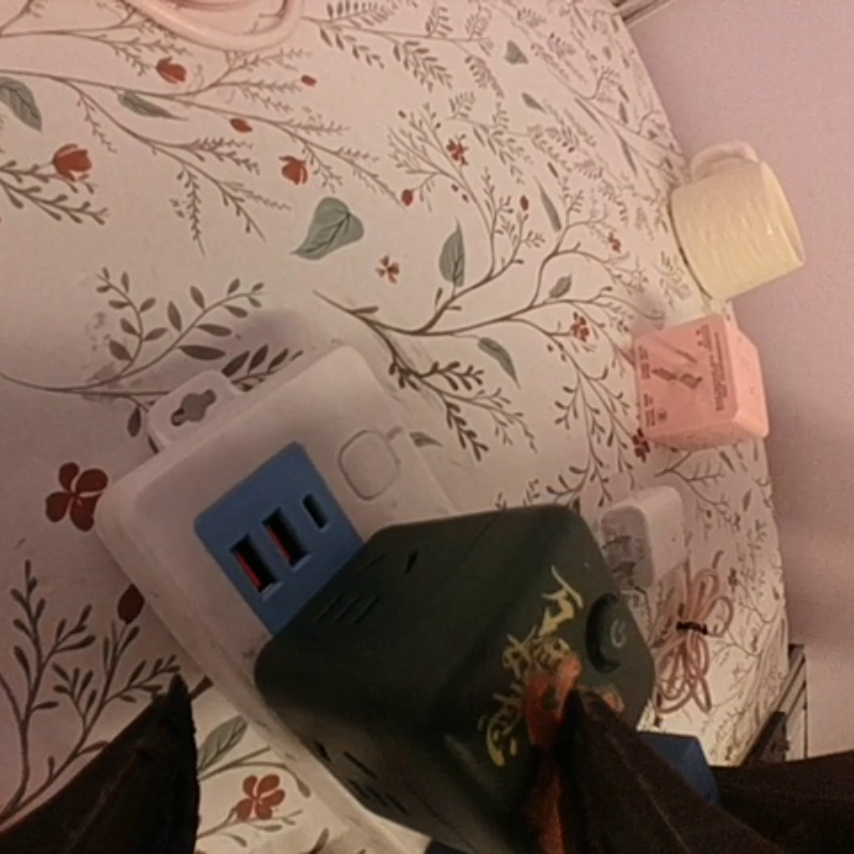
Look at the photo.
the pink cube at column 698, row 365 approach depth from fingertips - 208 millimetres.
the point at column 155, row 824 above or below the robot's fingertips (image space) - Below.
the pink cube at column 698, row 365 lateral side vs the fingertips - Right.
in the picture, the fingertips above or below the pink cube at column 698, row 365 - Below.
